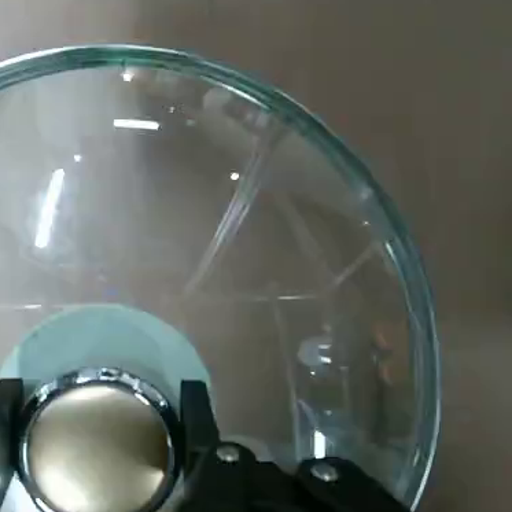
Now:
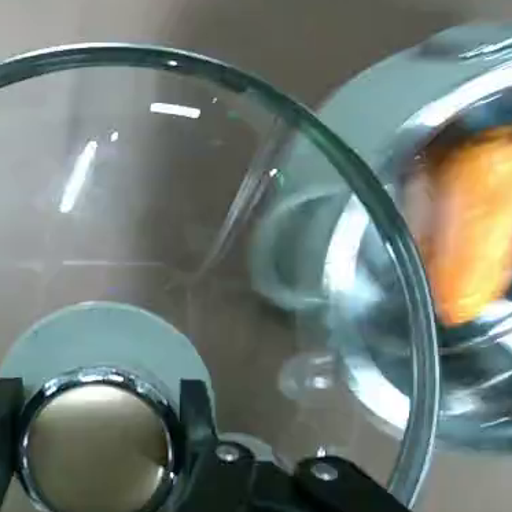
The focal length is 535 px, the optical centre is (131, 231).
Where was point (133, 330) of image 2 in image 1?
moved
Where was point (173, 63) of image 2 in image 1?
moved
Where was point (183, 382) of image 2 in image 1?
on the gripper
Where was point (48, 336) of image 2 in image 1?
moved
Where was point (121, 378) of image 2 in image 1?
moved
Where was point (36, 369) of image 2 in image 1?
moved
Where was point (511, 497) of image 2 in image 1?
out of view
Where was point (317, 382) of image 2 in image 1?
out of view
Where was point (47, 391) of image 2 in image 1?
moved
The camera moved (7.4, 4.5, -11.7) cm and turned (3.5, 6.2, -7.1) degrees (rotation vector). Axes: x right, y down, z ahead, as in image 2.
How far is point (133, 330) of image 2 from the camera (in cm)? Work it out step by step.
In image 1: it moved, so can't triangulate
Depth: about 15.0 cm
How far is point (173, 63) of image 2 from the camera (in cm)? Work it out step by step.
In image 1: it moved, so can't triangulate
Depth: about 18.9 cm
